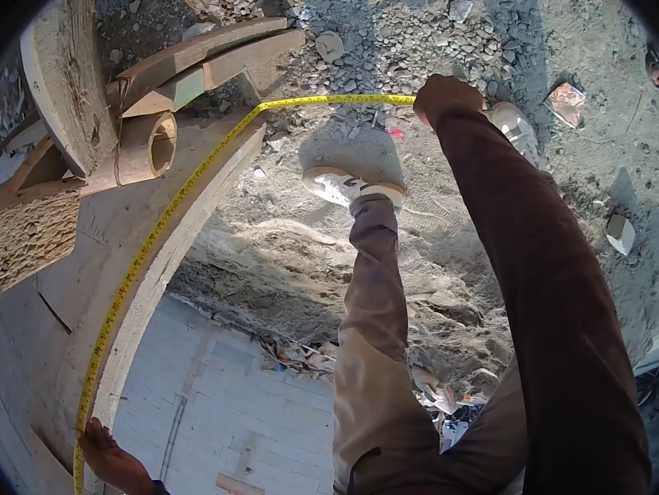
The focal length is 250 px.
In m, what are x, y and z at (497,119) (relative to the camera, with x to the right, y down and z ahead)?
(0.350, -0.281, 0.399)

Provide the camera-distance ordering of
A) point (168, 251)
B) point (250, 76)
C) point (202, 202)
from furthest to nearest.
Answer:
point (250, 76) → point (202, 202) → point (168, 251)

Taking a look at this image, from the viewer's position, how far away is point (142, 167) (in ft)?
0.548

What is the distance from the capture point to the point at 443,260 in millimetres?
741

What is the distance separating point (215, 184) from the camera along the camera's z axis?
1.666 feet

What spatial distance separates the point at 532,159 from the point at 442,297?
0.618 metres

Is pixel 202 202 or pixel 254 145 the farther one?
pixel 254 145

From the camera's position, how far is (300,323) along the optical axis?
1.767 m

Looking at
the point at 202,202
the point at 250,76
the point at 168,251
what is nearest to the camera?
the point at 168,251

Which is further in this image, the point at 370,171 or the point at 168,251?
the point at 370,171

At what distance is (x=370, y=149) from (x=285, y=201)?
1.118 ft

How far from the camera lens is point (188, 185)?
40.3cm

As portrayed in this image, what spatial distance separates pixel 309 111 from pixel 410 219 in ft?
1.358

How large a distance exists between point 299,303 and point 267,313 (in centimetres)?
25.6

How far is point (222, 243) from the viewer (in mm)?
1160

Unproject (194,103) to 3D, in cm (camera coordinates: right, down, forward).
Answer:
(-38.5, -41.7, 56.6)

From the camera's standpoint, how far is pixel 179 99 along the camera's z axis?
211 mm

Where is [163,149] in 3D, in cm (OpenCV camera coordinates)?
(-16.4, -10.0, 19.9)

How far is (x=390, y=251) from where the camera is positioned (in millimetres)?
560

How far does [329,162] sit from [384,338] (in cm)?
47.9

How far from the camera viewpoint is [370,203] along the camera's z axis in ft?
1.893

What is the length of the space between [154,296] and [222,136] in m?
0.414
